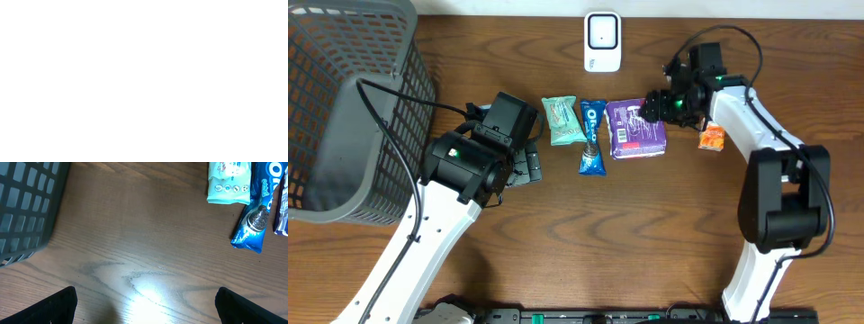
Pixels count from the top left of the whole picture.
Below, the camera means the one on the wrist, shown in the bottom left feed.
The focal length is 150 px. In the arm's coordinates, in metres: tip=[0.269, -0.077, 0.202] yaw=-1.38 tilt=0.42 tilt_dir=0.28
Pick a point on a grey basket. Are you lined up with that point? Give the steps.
Grey basket: at (27, 203)
Where the gripper would land: (148, 255)
Error right in the picture: about -0.184 m
Error up in the picture: about 0.088 m
Picture right, in the arm's axes = (cos(yaw), sin(yaw)) = (cos(-1.38), sin(-1.38)) = (0.190, -0.982)
Picture up, in the arm's axes = (-sin(yaw), cos(yaw)) = (0.982, 0.190)
Move = error right * picture right + error up * picture up = -0.184 * (0.190, -0.982) + 0.088 * (0.982, 0.190) = (0.051, 0.197) m
New position = tip + move = (0.269, -0.077) + (0.051, 0.197) = (0.320, 0.120) m
Distance to move = sqrt(0.051^2 + 0.197^2) = 0.203 m
Lined up (within 0.02 m)? 0.203 >= 0.02, so no
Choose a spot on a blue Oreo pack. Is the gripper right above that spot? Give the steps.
Blue Oreo pack: at (253, 222)
Where the gripper would land: (148, 255)
Error right in the picture: about 0.187 m
Error up in the picture: about 0.066 m
Picture right, in the arm's axes = (cos(yaw), sin(yaw)) = (cos(-1.38), sin(-1.38)) = (0.190, -0.982)
Picture up, in the arm's axes = (-sin(yaw), cos(yaw)) = (0.982, 0.190)
Move = error right * picture right + error up * picture up = 0.187 * (0.190, -0.982) + 0.066 * (0.982, 0.190) = (0.100, -0.171) m
New position = tip + move = (0.269, -0.077) + (0.100, -0.171) = (0.369, -0.248) m
Distance to move = sqrt(0.100^2 + (-0.171)^2) = 0.198 m
Lined up (within 0.02 m)? 0.198 >= 0.02, so no
